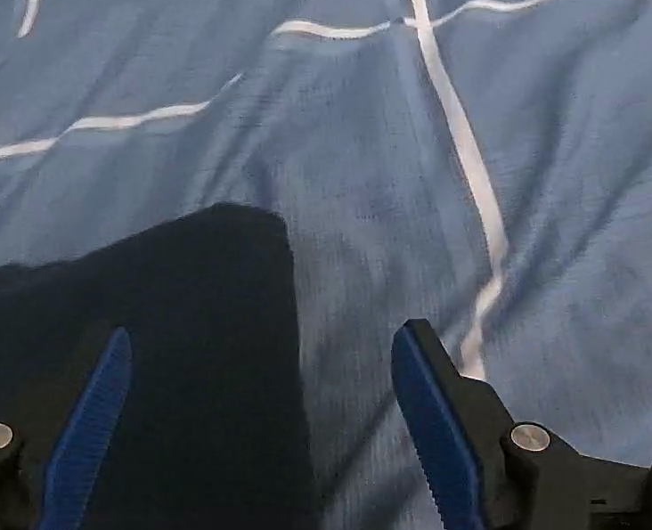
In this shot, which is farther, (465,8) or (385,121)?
(465,8)

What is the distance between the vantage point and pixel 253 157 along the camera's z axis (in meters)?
0.238

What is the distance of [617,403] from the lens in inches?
5.78

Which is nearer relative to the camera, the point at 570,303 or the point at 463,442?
the point at 463,442

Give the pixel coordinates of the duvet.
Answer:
(612,99)

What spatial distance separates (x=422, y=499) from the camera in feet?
0.480

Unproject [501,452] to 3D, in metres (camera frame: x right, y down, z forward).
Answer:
(0.028, 0.030, 0.081)

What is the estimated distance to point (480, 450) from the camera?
0.265ft

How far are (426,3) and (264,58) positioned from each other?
98 mm

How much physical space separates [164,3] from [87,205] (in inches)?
5.37

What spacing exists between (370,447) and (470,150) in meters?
0.124

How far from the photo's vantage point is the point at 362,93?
0.247 meters

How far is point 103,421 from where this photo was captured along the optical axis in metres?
0.093

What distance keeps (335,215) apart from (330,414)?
0.265 ft

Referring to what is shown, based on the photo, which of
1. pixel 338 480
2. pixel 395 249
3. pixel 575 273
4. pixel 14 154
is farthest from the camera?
pixel 14 154

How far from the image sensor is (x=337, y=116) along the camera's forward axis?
9.52 inches

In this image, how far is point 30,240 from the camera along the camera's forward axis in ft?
0.804

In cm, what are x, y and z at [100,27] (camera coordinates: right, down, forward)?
(-13.7, -14.3, 29.3)
